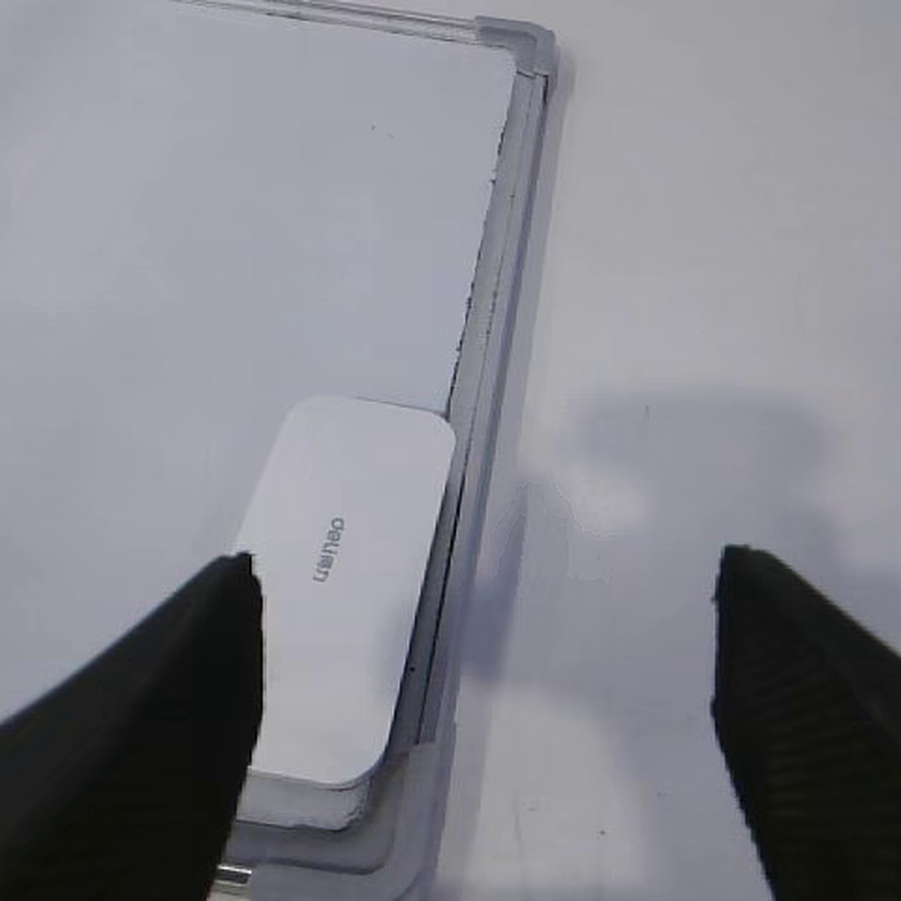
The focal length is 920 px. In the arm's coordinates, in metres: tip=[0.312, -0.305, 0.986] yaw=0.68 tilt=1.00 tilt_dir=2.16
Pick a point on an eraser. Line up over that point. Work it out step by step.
Eraser: pixel (346, 582)
Going straight down, the gripper lands at: (384, 832)
Offset right in the picture ≈ -0.017 m
Offset up in the picture ≈ 0.068 m
Picture right, in the arm's axes = (cos(yaw), sin(yaw)) = (cos(0.68), sin(0.68)) = (0.778, 0.629)
Picture up, in the arm's axes = (-sin(yaw), cos(yaw)) = (-0.629, 0.778)
Move = offset right * picture right + offset up * picture up = -0.017 * (0.778, 0.629) + 0.068 * (-0.629, 0.778) = (-0.056, 0.042) m
Target = tip + move = (0.312, -0.305) + (-0.056, 0.042) = (0.256, -0.263) m
Distance to move = sqrt((-0.056)^2 + 0.042^2) = 0.070 m
Lined up before the move (within 0.02 m)? 0.070 >= 0.02, so no
